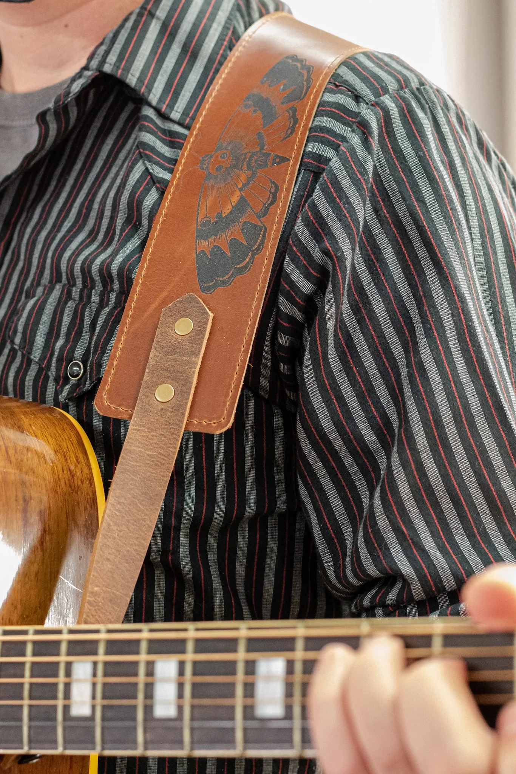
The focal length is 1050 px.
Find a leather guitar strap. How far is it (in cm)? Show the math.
Position in the image: (206, 282)
Edges: (90, 621), (289, 18)
Span in the image = sqrt((289 - 90)^2 + (621 - 18)^2) = 635 px
Real span ≈ 32.8 cm
Depth = focal length * real span / span in the image = 1050 * 32.8 / 635 = 54.2 cm
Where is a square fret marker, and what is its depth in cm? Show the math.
Position in the image: (270, 687)
Edges: (268, 717), (271, 658)
Span in the image = sqrt((271 - 268)^2 + (717 - 658)^2) = 59 px
Real span ≈ 2.3 cm
Depth = focal length * real span / span in the image = 1050 * 2.3 / 59 = 40.9 cm
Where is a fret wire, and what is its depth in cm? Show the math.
Position in the image: (239, 690)
Edges: (237, 751), (244, 624)
Span in the image = sqrt((244 - 237)^2 + (751 - 624)^2) = 127 px
Real span ≈ 5.1 cm
Depth = focal length * real span / span in the image = 1050 * 5.1 / 127 = 42.2 cm
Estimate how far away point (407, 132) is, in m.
0.512
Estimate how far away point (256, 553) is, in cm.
57.3
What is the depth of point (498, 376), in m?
0.484
